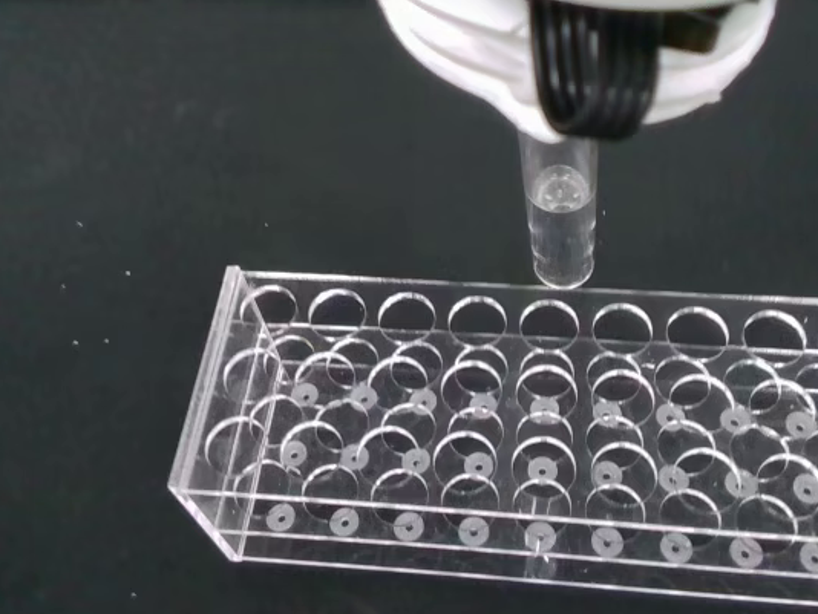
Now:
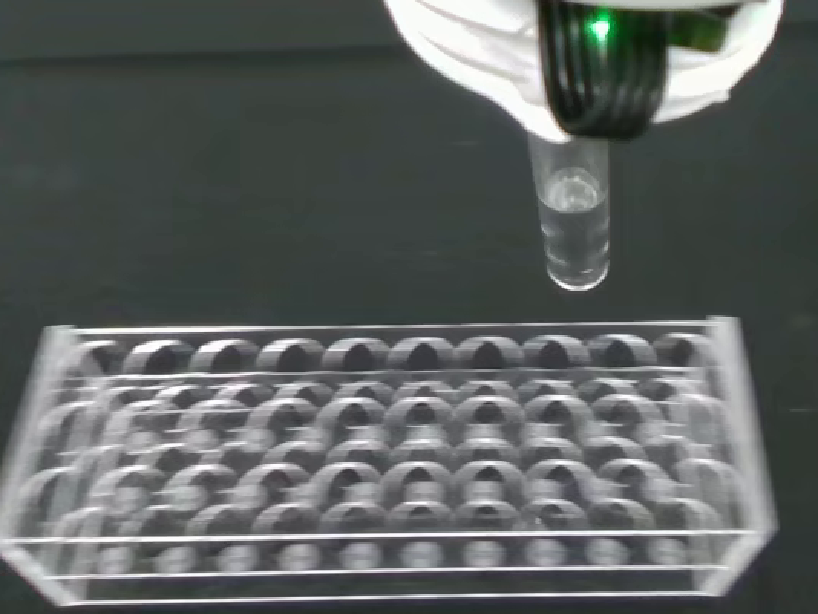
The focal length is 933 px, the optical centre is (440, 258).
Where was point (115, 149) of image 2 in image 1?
[276, 91]
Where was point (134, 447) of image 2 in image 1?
[303, 399]
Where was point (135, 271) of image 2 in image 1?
[299, 218]
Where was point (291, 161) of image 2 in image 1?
[457, 108]
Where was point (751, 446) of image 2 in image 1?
out of view
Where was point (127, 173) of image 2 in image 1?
[289, 116]
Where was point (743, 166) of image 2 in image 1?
out of view
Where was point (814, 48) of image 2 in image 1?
out of view
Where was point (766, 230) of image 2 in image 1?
out of view
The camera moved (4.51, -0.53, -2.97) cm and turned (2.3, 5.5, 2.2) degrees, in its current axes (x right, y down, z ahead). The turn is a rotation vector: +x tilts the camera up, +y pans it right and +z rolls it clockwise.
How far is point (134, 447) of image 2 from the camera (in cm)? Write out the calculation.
Same point in image 1: (303, 399)
Lens distortion: small
Without the rotation = (303, 399) rotated by (-2.3, -5.5, -2.2) degrees = (215, 448)
Shift in x = 215 − 134 = 81 px
Pixels from centre = 215 − 440 = -225 px
Depth = (focal length × move right − pixels from centre × move ahead) ÷ shift = (933 × 4.51 − (-225) × (-2.97)) ÷ 81 = (4207.83 − 668.25) ÷ 81 = 3539.58 ÷ 81 = 43.7 cm
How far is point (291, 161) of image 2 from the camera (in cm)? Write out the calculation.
Same point in image 1: (457, 108)
Lens distortion: small
Without the rotation = (457, 108) rotated by (-2.3, -5.5, -2.2) degrees = (362, 147)
Shift in x = 362 − 291 = 71 px
Pixels from centre = 362 − 440 = -78 px
Depth = (focal length × move right − pixels from centre × move ahead) ÷ shift = (933 × 4.51 − (-78) × (-2.97)) ÷ 71 = (4207.83 − 231.66) ÷ 71 = 3976.17 ÷ 71 = 56.0 cm
